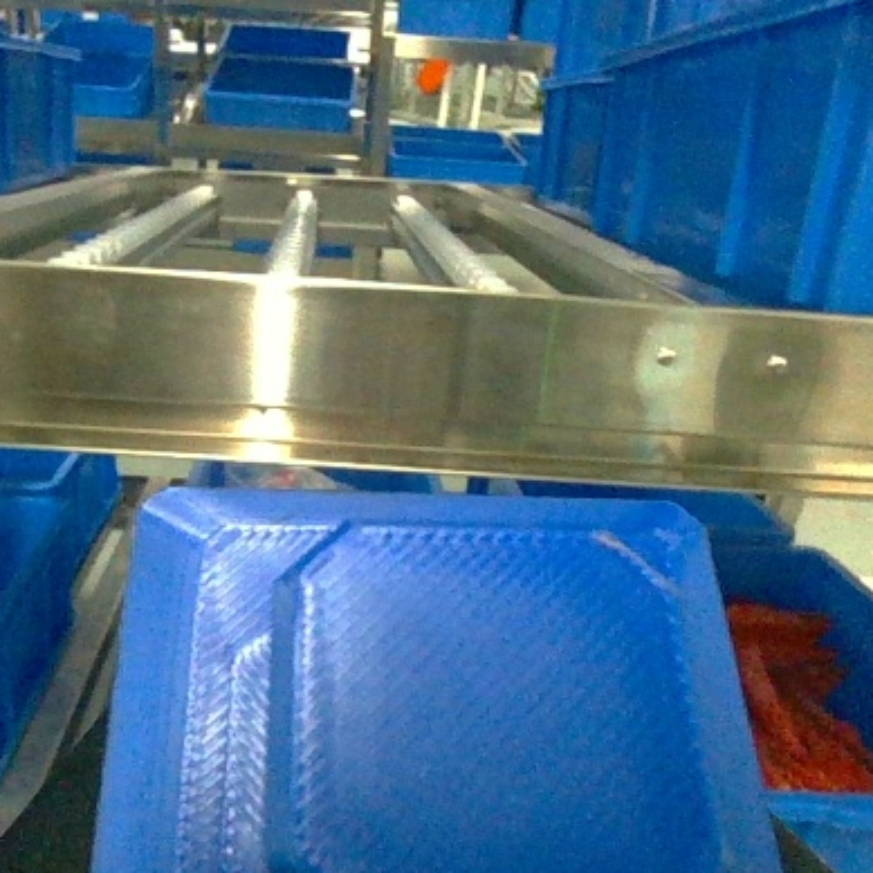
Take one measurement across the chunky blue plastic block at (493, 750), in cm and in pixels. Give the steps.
Physical size ≈ 4.5 cm
Endpoints: (108, 750), (752, 750)
Size in pixels = 752 − 108 = 644 px
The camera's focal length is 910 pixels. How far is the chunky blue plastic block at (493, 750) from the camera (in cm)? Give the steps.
Distance = focal length × physical size / size in pixels = 910 × 4.5 / 644 = 6.4 cm
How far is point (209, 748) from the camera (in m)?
0.063
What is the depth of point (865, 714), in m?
0.982
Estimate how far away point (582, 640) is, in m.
0.065
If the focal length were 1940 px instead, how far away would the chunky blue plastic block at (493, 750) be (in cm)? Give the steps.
Distance = focal length × physical size / size in pixels = 1940 × 4.5 / 644 = 13.6 cm
